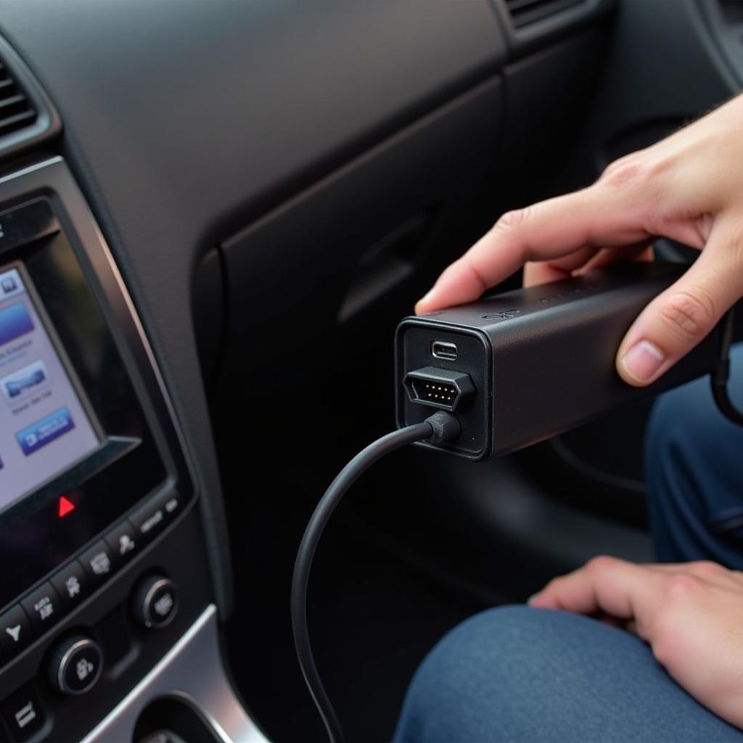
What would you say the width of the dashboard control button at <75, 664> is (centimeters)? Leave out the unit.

2.4

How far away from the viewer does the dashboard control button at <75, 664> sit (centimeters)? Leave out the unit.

64.1

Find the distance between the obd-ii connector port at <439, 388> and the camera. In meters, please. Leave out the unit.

0.619

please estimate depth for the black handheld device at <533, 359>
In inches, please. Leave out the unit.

24.6

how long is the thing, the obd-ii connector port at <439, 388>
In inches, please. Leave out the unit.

1.1

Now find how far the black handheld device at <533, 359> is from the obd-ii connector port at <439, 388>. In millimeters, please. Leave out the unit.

39

